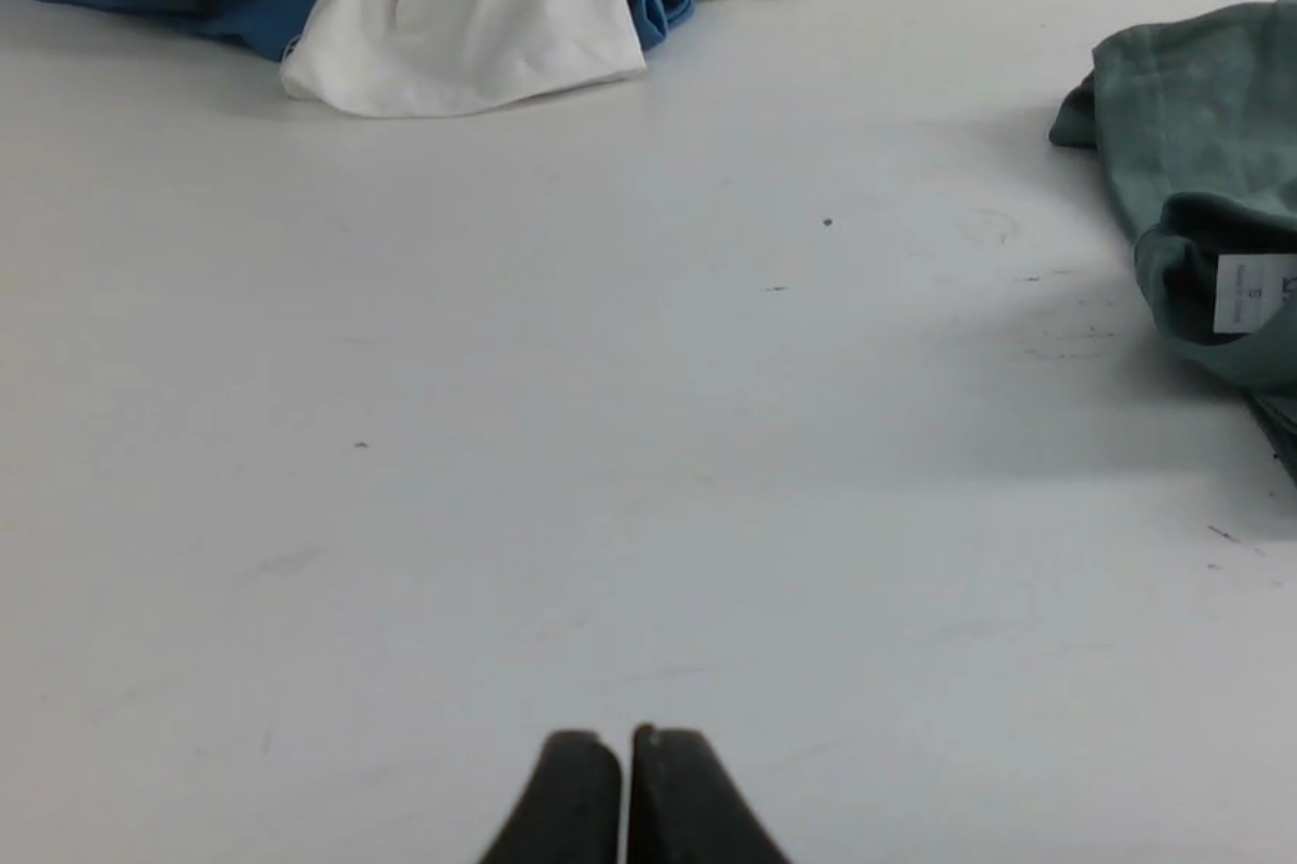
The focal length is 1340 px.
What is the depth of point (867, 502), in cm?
34.5
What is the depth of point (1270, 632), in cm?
30.5
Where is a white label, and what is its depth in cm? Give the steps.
Pixel: (1256, 291)
Edge pixels: (1257, 331), (1260, 254)
Size in the image = sqrt((1260 - 1257)^2 + (331 - 254)^2) = 77 px
Actual size: about 1.9 cm
Distance = focal length * actual size / size in the image = 1340 * 1.9 / 77 = 33.1 cm
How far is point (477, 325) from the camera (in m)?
0.41
